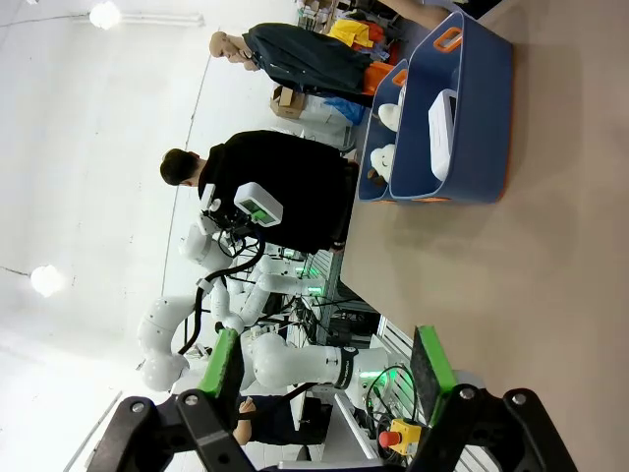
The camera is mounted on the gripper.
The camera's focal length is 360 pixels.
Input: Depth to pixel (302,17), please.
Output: 14.2 feet
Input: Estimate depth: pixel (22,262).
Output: 12.8 feet
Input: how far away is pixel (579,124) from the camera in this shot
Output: 1.0 feet
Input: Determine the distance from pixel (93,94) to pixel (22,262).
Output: 8.8 feet
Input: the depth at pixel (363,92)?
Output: 7.0 feet
